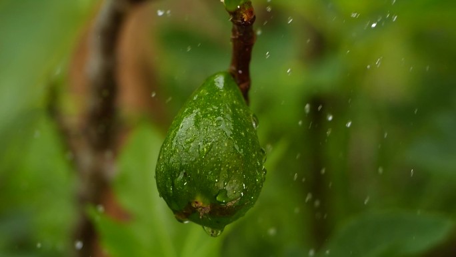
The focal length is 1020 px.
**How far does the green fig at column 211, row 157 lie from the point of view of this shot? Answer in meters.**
0.315 meters.

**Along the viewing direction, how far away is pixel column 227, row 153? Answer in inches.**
12.4 inches.

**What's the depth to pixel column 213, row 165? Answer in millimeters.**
314 millimeters.

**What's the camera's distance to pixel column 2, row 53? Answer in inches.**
13.2 inches.

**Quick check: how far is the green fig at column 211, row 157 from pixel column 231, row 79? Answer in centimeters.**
3.9 centimeters.

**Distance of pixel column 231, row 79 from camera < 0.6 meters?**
Yes.

